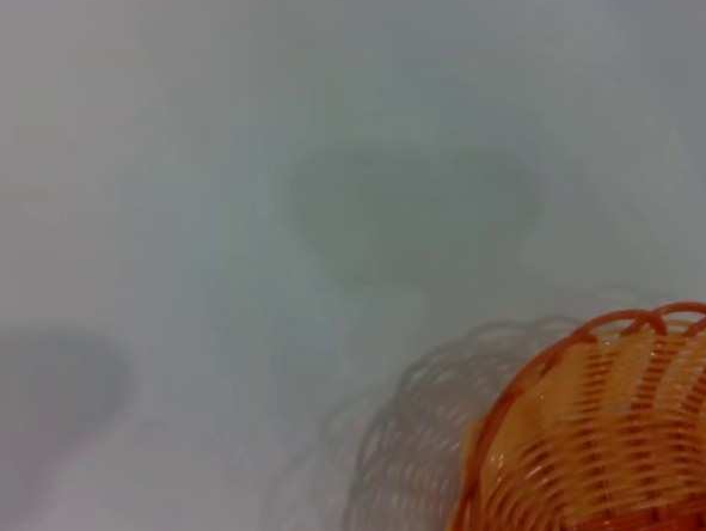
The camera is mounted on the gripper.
Q1. Work out how far the yellow basket located at (614, 439) is from the camera's viewpoint. I need it in centimetres. Format: JSON
A1. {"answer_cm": 25.2}

Q2. Please determine whether pixel (300, 374) is closer to the camera than pixel (516, 207). Format: JSON
A2. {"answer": true}

Q3. Could you estimate how far pixel (594, 2) is from the camera? I need it in centimetres. Format: JSON
A3. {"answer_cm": 37.5}

Q4. Verify: pixel (275, 355) has smaller depth from the camera than pixel (410, 264). Format: JSON
A4. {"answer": true}

